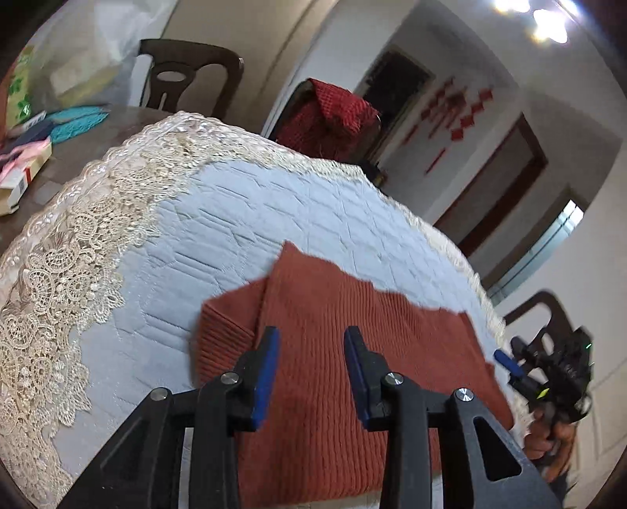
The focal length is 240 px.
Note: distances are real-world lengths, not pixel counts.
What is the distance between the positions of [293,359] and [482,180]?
2.903 metres

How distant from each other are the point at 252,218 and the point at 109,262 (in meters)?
0.152

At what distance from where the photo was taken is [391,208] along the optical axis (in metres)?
0.478

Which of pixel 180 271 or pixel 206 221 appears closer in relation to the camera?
pixel 180 271

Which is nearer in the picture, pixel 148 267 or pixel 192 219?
pixel 148 267

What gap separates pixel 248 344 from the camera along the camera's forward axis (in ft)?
0.462

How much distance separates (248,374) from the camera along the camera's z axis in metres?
0.081

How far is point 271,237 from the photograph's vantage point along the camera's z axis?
9.59 inches

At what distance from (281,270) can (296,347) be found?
6.8cm

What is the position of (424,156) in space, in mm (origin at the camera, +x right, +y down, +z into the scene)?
(1336, -1323, 2356)

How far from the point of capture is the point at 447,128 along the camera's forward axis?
2.042 meters

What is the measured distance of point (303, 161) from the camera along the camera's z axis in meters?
0.421

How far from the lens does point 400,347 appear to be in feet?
0.695

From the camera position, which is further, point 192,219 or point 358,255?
point 358,255

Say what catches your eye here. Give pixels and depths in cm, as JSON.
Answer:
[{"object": "red cloth", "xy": [329, 118], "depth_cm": 76.9}, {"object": "blue quilted table cover", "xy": [235, 219], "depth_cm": 23.5}, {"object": "rust-red ribbed knit garment", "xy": [333, 352], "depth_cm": 16.9}]

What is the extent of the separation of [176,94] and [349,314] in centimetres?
68.8

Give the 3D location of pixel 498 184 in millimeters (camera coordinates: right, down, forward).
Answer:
(2246, -1021, 2091)

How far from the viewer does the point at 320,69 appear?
125.5 centimetres
